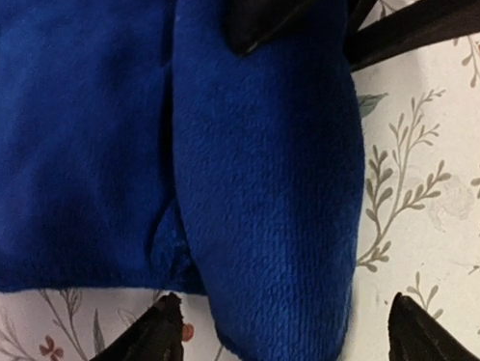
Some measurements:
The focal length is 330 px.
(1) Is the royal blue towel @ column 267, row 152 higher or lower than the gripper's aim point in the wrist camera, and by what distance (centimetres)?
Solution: Up: 5.6 cm.
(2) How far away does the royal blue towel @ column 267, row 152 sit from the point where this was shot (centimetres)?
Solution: 7.1 cm.
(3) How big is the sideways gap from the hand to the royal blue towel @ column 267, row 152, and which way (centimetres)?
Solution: Left: 0.4 cm.
